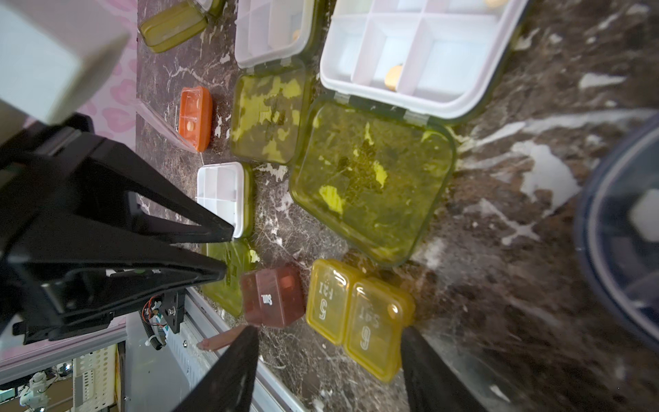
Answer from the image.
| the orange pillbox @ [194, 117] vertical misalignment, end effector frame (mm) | 54 up |
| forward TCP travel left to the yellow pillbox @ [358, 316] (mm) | 20 |
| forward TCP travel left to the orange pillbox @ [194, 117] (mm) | 221 |
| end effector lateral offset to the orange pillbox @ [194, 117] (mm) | 157 to the left |
